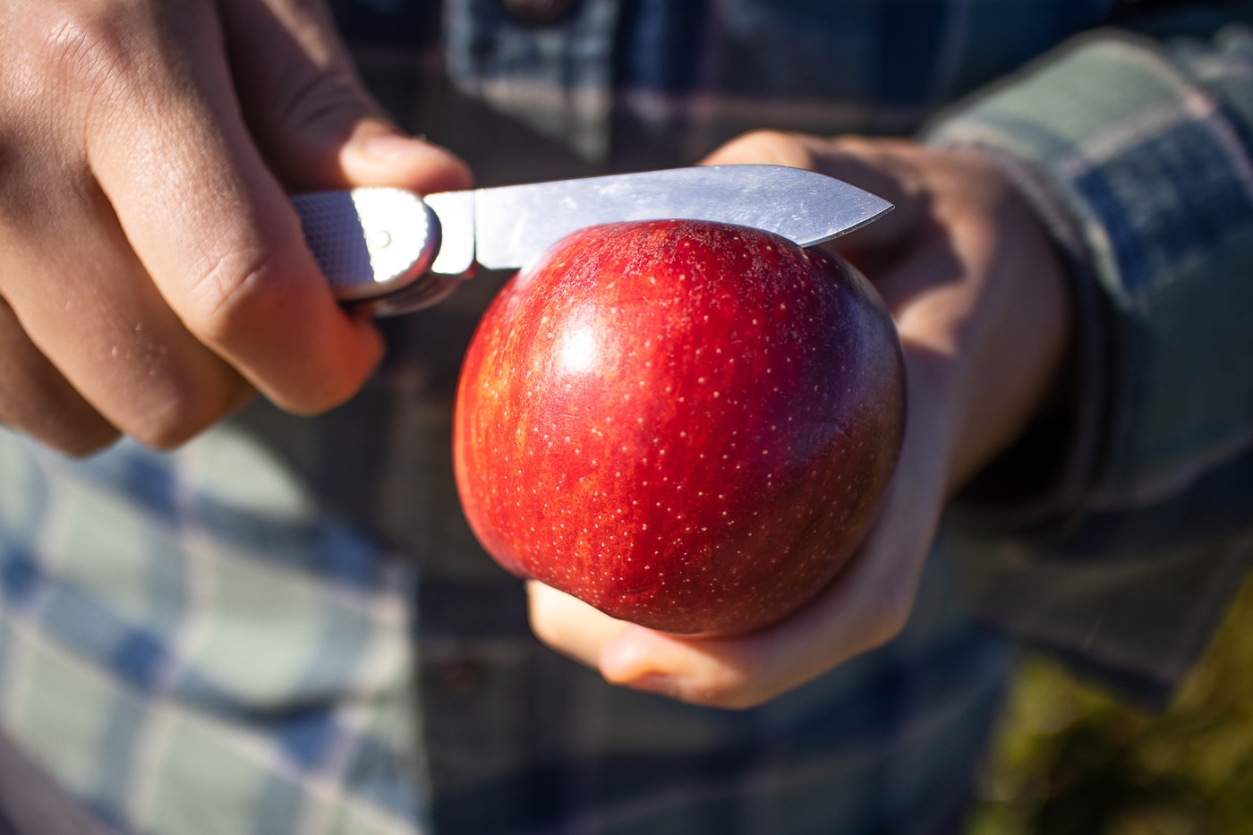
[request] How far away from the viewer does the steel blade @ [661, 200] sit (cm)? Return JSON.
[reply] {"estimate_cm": 21.5}
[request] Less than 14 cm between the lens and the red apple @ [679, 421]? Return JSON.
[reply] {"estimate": false}
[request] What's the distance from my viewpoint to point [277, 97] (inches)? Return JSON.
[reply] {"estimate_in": 8.7}
